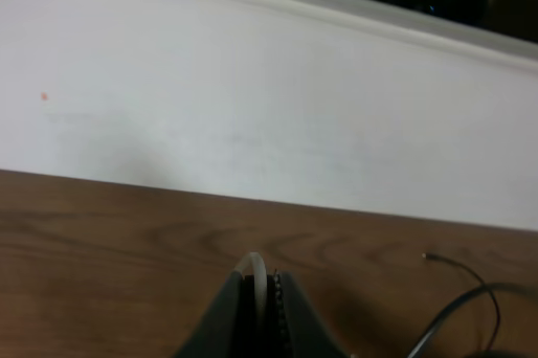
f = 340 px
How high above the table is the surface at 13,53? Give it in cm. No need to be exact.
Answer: approx. 23 centimeters
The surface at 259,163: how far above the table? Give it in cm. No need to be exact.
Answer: approx. 10 centimeters
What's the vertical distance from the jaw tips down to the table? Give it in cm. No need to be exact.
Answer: approx. 41 centimeters
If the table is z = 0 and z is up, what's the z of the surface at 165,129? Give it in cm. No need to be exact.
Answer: approx. 14 centimeters
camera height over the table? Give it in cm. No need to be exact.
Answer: approx. 50 centimeters
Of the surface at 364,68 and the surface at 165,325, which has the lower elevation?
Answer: the surface at 165,325
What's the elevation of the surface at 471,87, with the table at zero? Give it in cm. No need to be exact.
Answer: approx. 31 centimeters
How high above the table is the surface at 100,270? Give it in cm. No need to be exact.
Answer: approx. 0 centimeters
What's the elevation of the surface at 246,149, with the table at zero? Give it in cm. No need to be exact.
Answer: approx. 12 centimeters
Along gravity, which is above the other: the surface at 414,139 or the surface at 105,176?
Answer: the surface at 414,139
